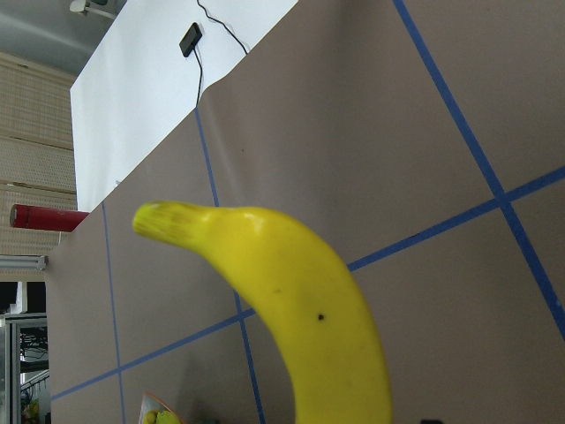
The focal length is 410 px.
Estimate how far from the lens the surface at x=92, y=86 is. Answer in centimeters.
That's 141 cm.
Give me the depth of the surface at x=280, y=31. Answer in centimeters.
Roughly 64 cm.
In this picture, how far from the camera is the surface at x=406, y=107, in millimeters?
Its depth is about 476 mm.
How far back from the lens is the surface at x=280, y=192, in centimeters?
Approximately 60 cm.
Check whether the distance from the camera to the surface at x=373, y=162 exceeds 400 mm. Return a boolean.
true
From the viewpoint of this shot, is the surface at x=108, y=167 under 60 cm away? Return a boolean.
false
